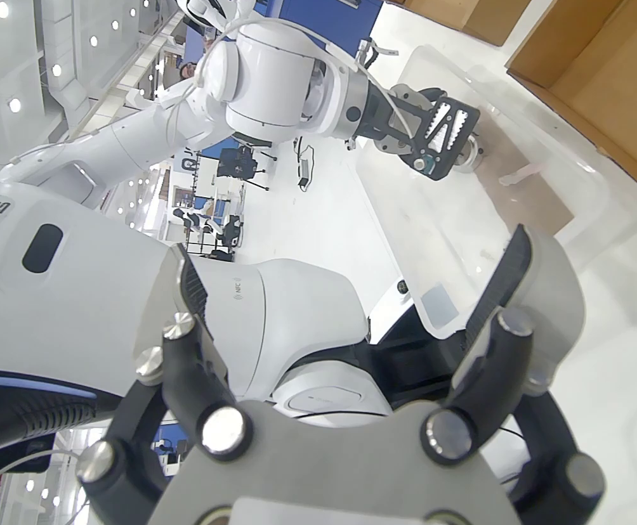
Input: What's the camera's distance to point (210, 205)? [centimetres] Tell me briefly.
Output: The camera sees point (210, 205) at a depth of 415.7cm.
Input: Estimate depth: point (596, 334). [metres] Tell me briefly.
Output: Point (596, 334) sits 0.251m from the camera.
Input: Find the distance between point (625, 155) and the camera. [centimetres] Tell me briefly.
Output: The camera is separated from point (625, 155) by 21.9cm.
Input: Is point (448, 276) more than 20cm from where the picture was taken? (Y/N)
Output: Y
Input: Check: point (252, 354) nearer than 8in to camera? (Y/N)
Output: N
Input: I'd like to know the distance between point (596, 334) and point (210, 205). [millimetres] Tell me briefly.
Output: The distance from point (596, 334) to point (210, 205) is 4333mm.
